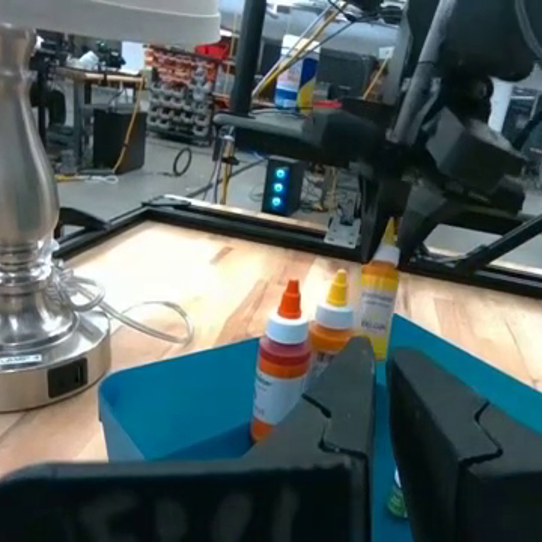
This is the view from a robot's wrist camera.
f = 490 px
Trimming the picture from its right side, which would disappear sooner: the orange-topped bottle @ (285, 348) or the yellow bottle @ (386, 283)?
a. the orange-topped bottle b. the yellow bottle
b
As seen from the camera, a string stretched from the orange-topped bottle @ (285, 348) to the gripper would run in which direction, left or right?
a. left b. right
b
Which vertical line of a 3x3 composition grid lies farther from the yellow bottle @ (386, 283): right or left?
a. right b. left
b
